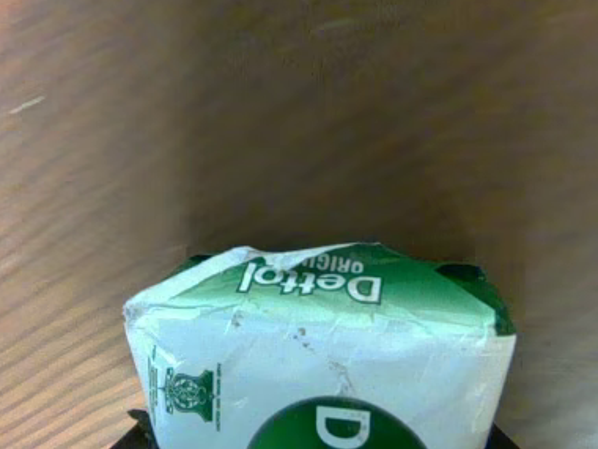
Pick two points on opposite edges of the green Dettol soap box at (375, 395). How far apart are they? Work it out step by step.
Physical size ≈ 4.9 cm
Edges: (147, 395), (499, 395)
Size in the image = 499 − 147 = 352 px
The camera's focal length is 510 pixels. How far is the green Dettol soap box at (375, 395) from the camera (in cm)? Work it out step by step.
Depth = focal length × physical size / size in the image = 510 × 4.9 / 352 = 7.1 cm
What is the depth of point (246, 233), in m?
0.094
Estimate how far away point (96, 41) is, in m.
0.090
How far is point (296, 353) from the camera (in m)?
0.067
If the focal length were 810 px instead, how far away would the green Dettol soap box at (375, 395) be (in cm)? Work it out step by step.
Depth = focal length × physical size / size in the image = 810 × 4.9 / 352 = 11.3 cm
